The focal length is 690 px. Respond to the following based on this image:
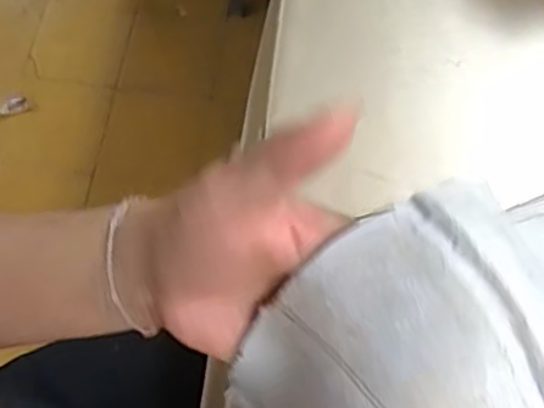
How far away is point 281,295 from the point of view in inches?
9.62

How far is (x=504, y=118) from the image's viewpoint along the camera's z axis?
57.7 cm

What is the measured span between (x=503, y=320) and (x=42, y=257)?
0.671 feet

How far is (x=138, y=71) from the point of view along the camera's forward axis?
1466 millimetres

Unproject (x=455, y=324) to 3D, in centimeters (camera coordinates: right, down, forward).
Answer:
(5.3, 3.5, 20.1)

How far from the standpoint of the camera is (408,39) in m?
0.602

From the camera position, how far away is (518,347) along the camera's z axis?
194 mm

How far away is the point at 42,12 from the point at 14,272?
4.148ft

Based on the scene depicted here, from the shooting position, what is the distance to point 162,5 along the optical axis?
1.484 m

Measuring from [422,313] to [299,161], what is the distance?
58 millimetres

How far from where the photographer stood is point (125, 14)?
1474 mm

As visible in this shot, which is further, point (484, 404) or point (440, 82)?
point (440, 82)

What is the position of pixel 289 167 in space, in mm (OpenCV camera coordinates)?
(5, -11, 205)

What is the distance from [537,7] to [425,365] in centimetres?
50.7

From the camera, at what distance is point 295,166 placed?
0.673 feet

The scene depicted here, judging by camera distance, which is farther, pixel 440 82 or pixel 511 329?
pixel 440 82

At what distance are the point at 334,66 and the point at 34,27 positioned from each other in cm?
104.1

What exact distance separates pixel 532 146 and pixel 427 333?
1.325ft

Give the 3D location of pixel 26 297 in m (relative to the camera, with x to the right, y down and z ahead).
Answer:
(-0.113, 0.043, 0.316)

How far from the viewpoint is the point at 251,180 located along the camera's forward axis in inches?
8.31
